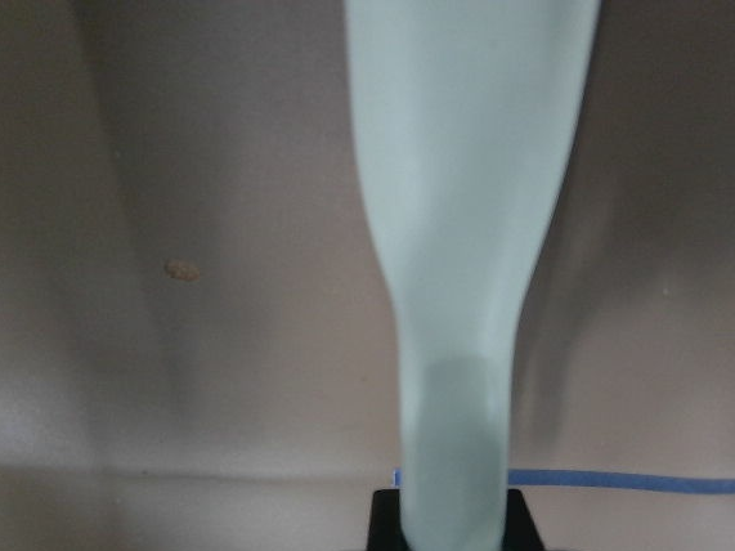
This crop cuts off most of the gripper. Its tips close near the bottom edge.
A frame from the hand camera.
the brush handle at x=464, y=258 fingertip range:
7.6 cm.
